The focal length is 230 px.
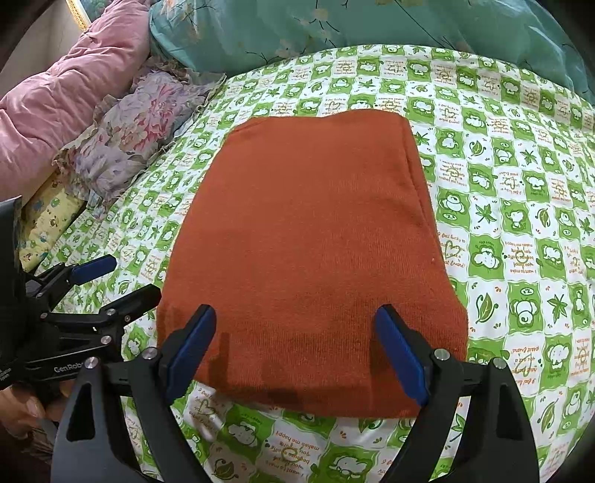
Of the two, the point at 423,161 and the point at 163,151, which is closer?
the point at 423,161

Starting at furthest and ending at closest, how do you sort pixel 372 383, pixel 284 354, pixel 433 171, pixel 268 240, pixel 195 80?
pixel 195 80, pixel 433 171, pixel 268 240, pixel 284 354, pixel 372 383

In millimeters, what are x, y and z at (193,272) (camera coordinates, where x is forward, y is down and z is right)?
(171, 20, -81)

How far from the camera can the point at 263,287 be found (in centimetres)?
14.8

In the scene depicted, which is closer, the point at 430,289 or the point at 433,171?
the point at 430,289

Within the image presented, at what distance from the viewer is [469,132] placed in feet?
0.646

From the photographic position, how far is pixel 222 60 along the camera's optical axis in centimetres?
37.1

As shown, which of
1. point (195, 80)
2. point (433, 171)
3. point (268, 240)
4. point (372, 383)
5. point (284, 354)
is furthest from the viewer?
point (195, 80)

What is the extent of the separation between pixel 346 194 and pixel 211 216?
0.386ft

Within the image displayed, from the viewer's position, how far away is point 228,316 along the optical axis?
0.481 ft

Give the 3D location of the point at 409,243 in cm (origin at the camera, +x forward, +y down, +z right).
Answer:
(13.3, -0.2, 7.2)

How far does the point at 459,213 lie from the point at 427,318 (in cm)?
12.9

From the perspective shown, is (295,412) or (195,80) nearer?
(295,412)

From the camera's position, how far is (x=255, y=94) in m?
0.348

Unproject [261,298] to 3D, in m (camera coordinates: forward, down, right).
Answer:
(0.145, 0.033, -0.022)

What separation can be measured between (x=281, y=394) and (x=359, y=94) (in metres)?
0.346

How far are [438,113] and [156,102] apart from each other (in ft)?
1.776

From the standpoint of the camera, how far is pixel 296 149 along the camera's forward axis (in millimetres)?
204

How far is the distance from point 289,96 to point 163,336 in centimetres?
35.9

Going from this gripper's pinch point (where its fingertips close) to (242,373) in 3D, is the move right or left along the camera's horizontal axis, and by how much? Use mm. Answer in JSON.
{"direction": "left", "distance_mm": 36}

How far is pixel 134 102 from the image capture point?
350mm

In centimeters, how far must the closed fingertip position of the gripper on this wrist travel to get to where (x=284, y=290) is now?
1.9

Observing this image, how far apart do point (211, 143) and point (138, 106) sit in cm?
25.0

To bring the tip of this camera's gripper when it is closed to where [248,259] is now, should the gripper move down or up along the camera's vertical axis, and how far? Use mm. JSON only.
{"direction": "up", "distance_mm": 28}

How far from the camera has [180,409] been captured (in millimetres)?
151

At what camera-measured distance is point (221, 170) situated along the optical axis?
0.228 metres

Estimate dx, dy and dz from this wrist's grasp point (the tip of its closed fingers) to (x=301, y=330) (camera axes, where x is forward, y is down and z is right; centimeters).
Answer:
(0.1, 1.3, 0.2)
